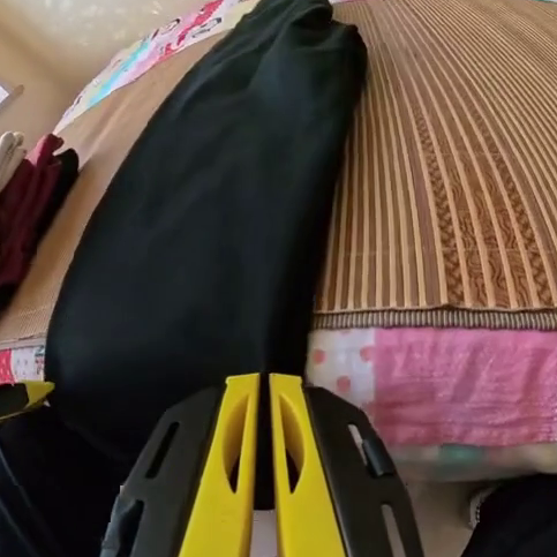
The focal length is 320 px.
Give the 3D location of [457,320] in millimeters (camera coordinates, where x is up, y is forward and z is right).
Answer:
(-20, 193, 115)

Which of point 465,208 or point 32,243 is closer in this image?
point 465,208

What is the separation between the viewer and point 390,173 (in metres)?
0.296

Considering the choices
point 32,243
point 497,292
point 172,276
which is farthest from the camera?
point 32,243

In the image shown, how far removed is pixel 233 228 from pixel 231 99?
0.291m

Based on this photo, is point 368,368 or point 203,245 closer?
point 368,368

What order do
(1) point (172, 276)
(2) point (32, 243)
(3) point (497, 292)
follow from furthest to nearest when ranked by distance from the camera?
(2) point (32, 243) > (1) point (172, 276) > (3) point (497, 292)

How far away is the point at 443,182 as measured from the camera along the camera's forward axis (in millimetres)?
267

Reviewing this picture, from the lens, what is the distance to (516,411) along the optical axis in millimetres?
166

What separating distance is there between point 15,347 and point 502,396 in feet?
1.974

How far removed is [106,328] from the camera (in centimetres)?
29.1

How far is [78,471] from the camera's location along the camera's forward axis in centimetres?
36.8

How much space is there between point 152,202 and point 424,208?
29.5 centimetres

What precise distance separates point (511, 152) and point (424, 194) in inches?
4.32

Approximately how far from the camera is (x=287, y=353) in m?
0.216

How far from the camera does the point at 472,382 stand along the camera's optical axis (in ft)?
0.588

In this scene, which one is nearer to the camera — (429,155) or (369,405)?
(369,405)

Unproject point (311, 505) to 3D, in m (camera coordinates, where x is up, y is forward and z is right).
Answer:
(-0.050, 0.060, 0.008)

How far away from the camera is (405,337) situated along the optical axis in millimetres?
202

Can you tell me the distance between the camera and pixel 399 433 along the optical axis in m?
0.195

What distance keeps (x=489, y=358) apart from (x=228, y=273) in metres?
0.198

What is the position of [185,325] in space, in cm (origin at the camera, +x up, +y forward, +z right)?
(-3.5, 25.0, -7.4)

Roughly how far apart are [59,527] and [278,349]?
41.2 centimetres
